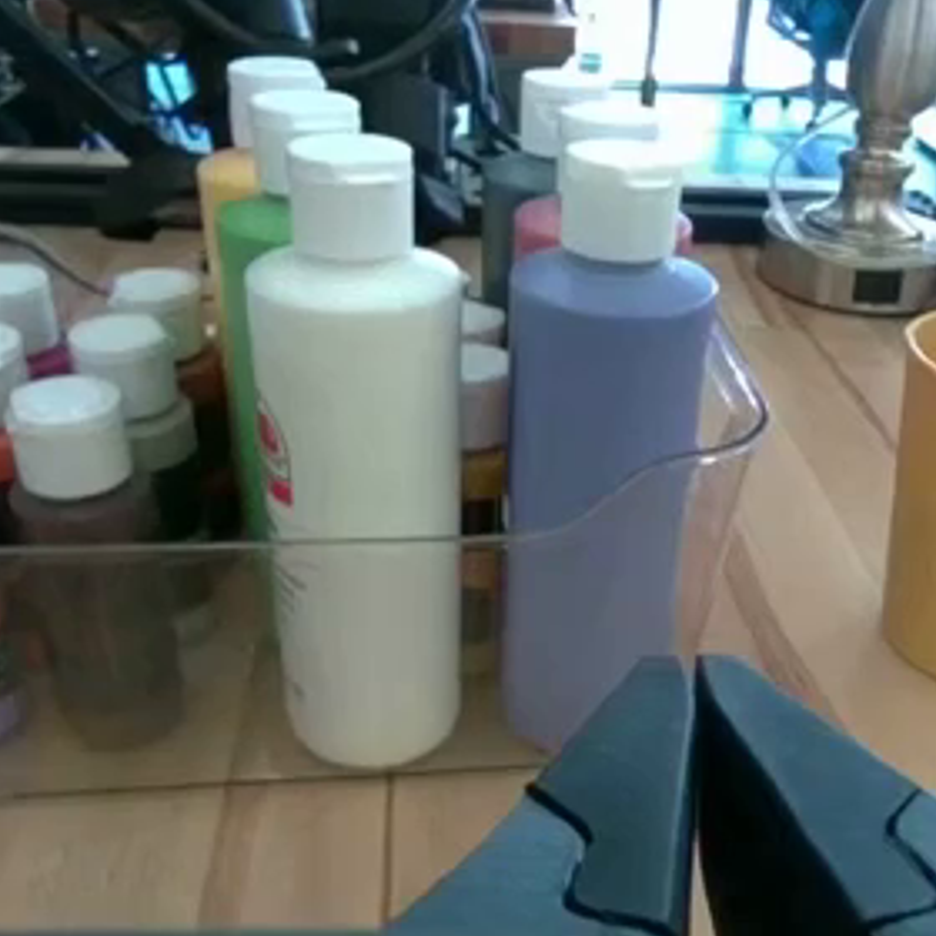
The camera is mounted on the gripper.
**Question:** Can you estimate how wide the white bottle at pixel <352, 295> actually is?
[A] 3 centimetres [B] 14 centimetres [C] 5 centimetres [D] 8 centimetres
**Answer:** C

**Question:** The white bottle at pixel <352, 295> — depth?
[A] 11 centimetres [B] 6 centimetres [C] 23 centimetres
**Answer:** C

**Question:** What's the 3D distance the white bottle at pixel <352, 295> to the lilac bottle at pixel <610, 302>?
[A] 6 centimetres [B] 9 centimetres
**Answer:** A

